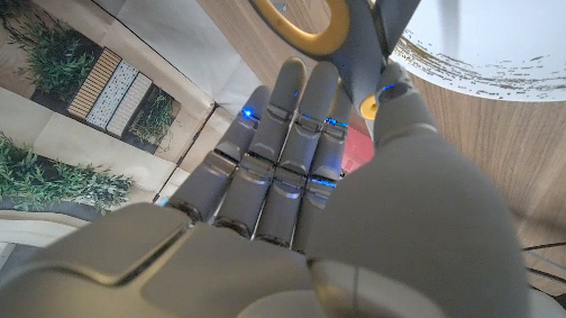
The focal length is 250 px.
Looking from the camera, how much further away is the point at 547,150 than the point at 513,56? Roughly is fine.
Roughly 38 millimetres.
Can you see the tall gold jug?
No.
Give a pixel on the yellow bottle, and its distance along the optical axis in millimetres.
I don't see a yellow bottle.
